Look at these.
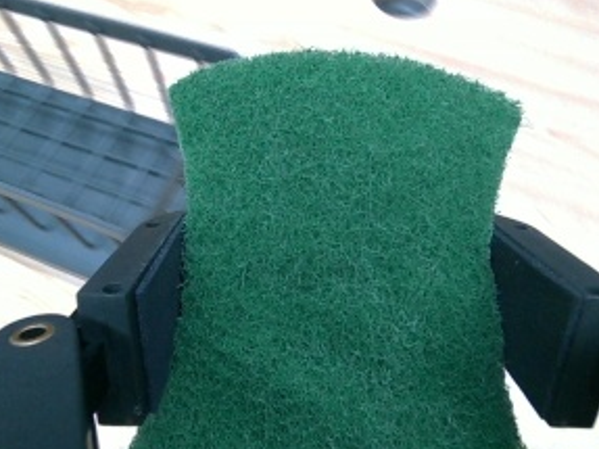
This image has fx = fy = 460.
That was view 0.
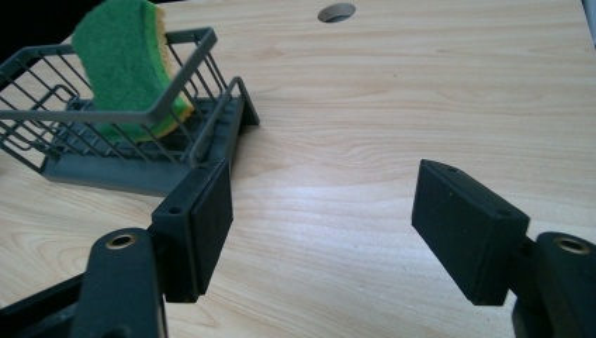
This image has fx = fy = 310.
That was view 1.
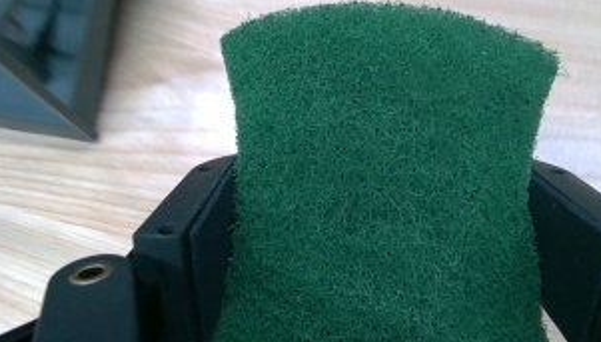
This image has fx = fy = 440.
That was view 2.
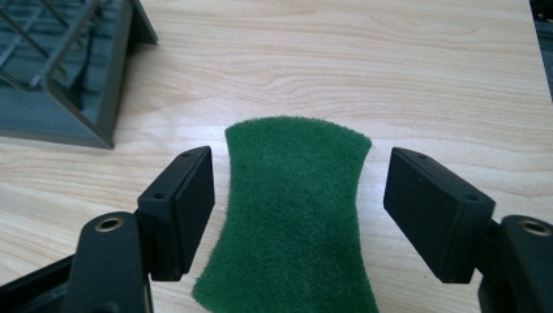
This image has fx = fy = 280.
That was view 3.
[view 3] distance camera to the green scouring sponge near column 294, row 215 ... 0.121 meters
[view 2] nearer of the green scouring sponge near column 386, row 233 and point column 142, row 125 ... the green scouring sponge near column 386, row 233
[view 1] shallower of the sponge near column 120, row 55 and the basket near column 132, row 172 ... the sponge
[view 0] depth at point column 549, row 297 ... 0.073 meters
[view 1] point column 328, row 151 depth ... 0.261 meters
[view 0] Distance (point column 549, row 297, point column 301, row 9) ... 0.336 meters
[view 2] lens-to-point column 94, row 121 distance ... 0.188 meters
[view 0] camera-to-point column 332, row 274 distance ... 0.080 meters
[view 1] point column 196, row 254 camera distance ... 0.073 meters
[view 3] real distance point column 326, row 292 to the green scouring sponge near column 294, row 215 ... 0.033 meters
